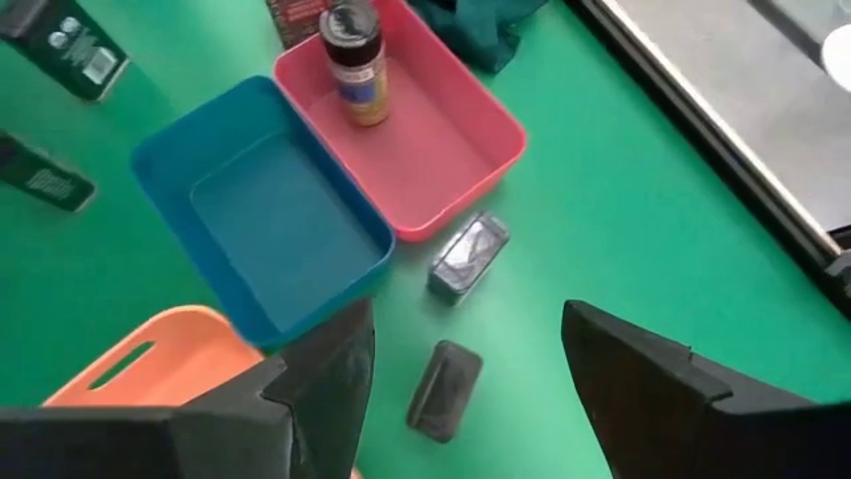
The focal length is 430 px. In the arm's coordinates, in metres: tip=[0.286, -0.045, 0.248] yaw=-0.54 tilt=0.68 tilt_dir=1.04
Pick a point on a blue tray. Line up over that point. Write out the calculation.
Blue tray: at (275, 224)
Where the gripper would land: (448, 356)
Error right in the image ≈ -0.146 m
Error up in the image ≈ 0.114 m
Image right, in the arm's axes = (cos(yaw), sin(yaw)) = (cos(-0.54), sin(-0.54)) = (0.858, -0.514)
Image up, in the arm's axes = (-sin(yaw), cos(yaw)) = (0.514, 0.858)
Move = error right · image right + error up · image up = -0.146 · (0.858, -0.514) + 0.114 · (0.514, 0.858) = (-0.067, 0.173) m
Target = tip + move = (0.286, -0.045) + (-0.067, 0.173) = (0.219, 0.128) m
Distance to move = √((-0.067)² + 0.173²) = 0.186 m
Lined up before moving (within 0.02 m)? 0.186 ≥ 0.02, so no
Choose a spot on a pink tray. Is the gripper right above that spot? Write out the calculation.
Pink tray: at (427, 160)
Where the gripper would land: (448, 356)
Error right in the image ≈ -0.015 m
Error up in the image ≈ 0.177 m
Image right, in the arm's axes = (cos(yaw), sin(yaw)) = (cos(-0.54), sin(-0.54)) = (0.858, -0.514)
Image up, in the arm's axes = (-sin(yaw), cos(yaw)) = (0.514, 0.858)
Move = error right · image right + error up · image up = -0.015 · (0.858, -0.514) + 0.177 · (0.514, 0.858) = (0.078, 0.160) m
Target = tip + move = (0.286, -0.045) + (0.078, 0.160) = (0.364, 0.115) m
Distance to move = √(0.078² + 0.160²) = 0.178 m
Lined up (within 0.02 m)? 0.178 ≥ 0.02, so no
